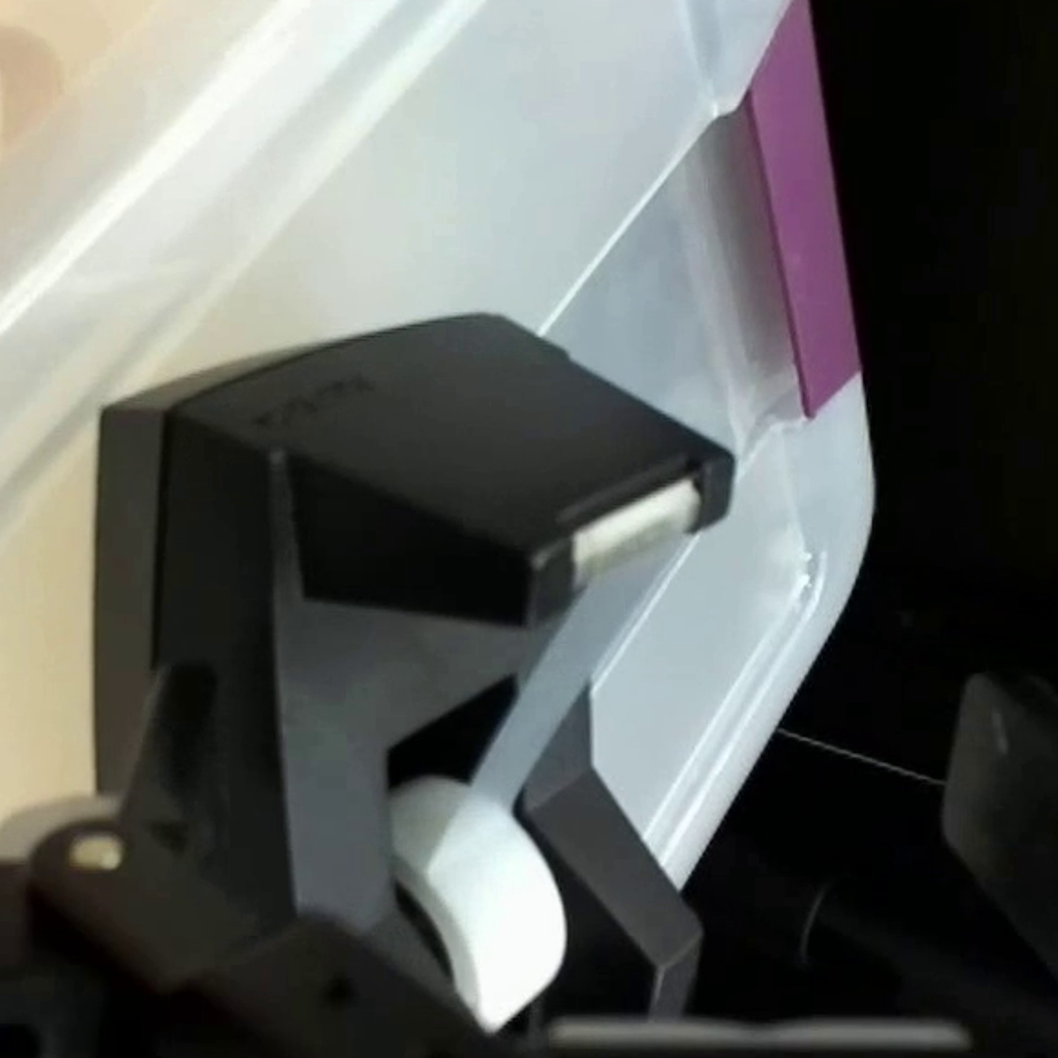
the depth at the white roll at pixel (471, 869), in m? approximately 0.180 m
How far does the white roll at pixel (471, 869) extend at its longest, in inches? approximately 1.4 in
